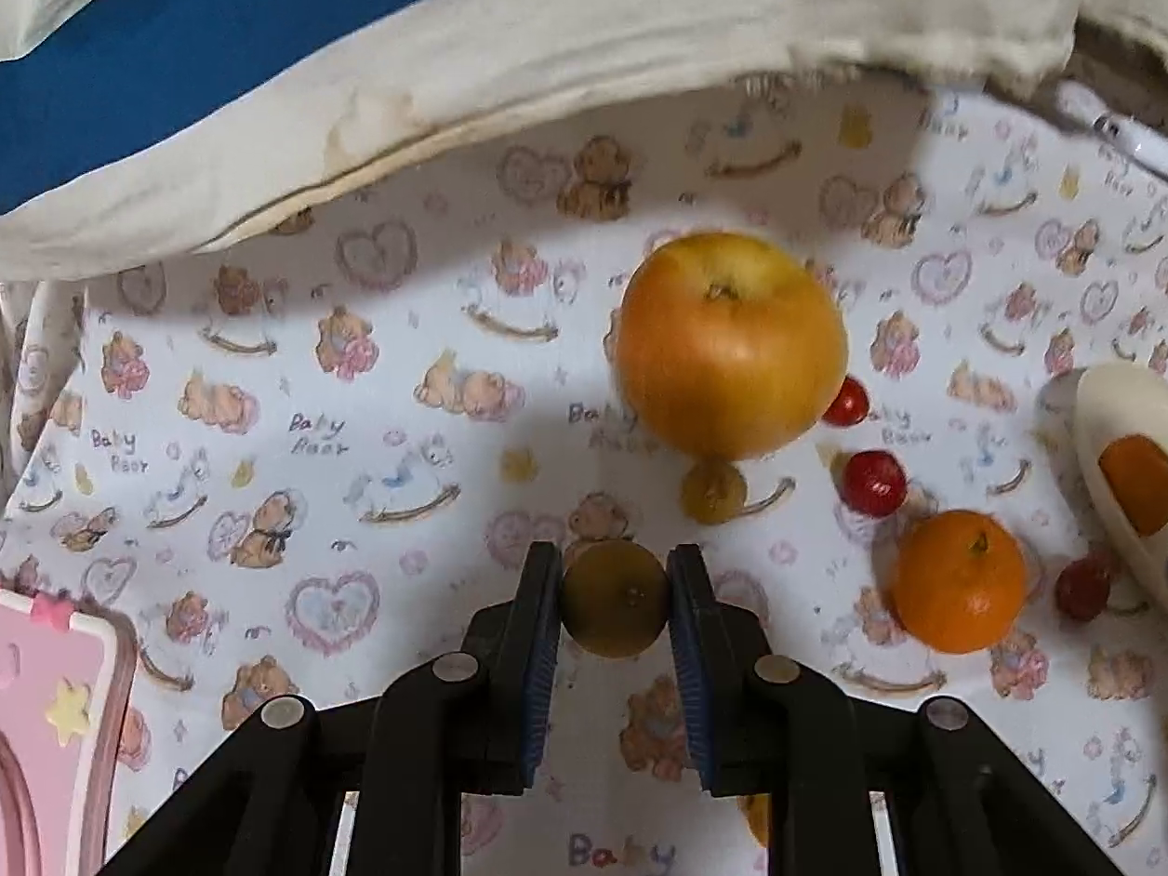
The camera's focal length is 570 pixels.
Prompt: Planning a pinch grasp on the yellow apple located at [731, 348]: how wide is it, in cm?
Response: 8.1 cm.

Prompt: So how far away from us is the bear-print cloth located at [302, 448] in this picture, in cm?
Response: 22.8 cm.

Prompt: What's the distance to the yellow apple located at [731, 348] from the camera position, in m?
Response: 0.173 m.

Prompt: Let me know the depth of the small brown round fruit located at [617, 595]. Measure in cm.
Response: 10.7 cm.

